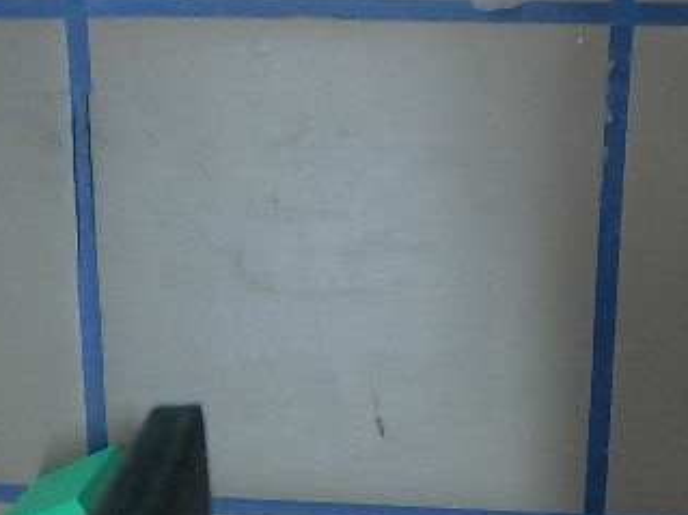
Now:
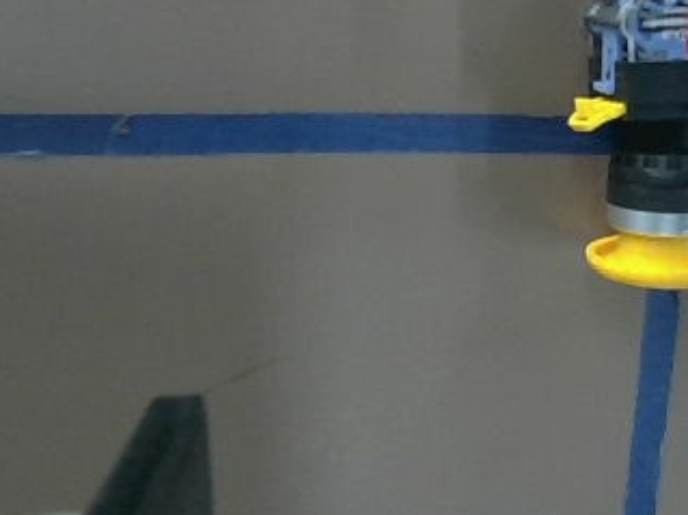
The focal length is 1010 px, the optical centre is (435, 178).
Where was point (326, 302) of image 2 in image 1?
out of view
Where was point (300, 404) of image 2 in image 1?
out of view
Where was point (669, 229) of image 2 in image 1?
out of view
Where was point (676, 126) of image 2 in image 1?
out of view
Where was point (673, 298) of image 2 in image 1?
out of view
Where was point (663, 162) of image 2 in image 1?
out of view
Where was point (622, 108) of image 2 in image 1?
out of view
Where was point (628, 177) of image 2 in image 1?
out of view
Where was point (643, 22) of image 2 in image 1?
out of view
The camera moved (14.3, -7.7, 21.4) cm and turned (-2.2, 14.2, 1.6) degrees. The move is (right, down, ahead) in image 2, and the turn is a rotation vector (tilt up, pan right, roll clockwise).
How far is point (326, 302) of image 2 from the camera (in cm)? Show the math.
In image 1: out of view, so can't triangulate
Depth ≈ 25.5 cm
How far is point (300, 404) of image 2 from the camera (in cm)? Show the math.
In image 1: out of view, so can't triangulate
Depth ≈ 26.0 cm
